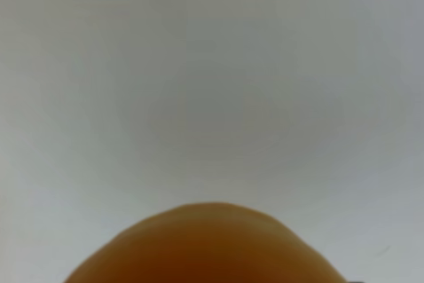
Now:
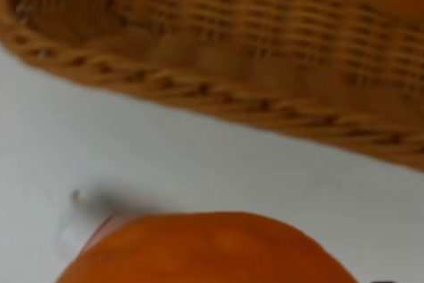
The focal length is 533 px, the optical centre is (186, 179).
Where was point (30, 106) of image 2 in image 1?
out of view
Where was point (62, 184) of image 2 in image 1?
out of view
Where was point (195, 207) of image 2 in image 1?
out of view
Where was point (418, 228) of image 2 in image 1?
[143, 40]
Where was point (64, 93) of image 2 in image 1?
out of view
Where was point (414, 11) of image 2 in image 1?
out of view
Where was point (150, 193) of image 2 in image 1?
out of view
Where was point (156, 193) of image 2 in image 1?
out of view
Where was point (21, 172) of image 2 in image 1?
out of view
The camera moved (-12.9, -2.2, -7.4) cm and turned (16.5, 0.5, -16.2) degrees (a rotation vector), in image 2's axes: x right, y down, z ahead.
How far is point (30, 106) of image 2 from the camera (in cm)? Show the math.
Match in image 1: out of view, so can't triangulate
Depth ~ 28.0 cm
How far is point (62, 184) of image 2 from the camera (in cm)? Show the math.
Match in image 1: out of view, so can't triangulate
Depth ~ 27.9 cm
